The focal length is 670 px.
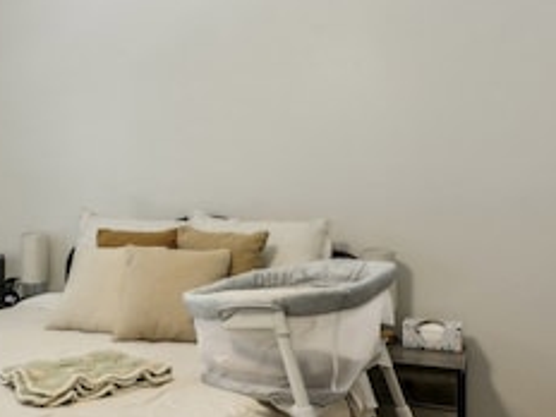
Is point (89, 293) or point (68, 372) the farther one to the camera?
point (89, 293)

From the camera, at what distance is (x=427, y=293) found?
3.05m

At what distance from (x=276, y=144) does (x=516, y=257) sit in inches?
45.1

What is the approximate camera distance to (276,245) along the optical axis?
2878 millimetres

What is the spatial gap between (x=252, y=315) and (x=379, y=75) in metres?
1.71

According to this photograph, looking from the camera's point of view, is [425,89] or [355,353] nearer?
[355,353]

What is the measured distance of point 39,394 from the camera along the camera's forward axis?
5.53 feet

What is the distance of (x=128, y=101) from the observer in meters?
3.45

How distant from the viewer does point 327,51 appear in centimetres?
314

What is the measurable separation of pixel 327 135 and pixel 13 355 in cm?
169

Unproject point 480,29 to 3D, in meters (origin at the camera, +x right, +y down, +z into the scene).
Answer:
(0.83, -0.76, 2.96)

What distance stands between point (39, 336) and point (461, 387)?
1.60m

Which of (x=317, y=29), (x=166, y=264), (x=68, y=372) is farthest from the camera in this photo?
(x=317, y=29)

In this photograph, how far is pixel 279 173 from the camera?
10.6ft

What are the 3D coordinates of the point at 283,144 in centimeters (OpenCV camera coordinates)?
(1, -31, 321)

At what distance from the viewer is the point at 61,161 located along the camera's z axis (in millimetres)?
3591

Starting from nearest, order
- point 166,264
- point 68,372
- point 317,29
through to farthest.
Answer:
point 68,372 → point 166,264 → point 317,29

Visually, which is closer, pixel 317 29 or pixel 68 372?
pixel 68 372

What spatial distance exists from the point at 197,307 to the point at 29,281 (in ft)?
6.81

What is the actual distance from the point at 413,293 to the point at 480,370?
1.36 ft

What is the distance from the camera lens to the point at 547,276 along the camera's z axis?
2923 millimetres

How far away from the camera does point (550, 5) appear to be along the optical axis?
288 centimetres

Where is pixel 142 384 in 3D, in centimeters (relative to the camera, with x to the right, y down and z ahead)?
(-40, 51, 192)
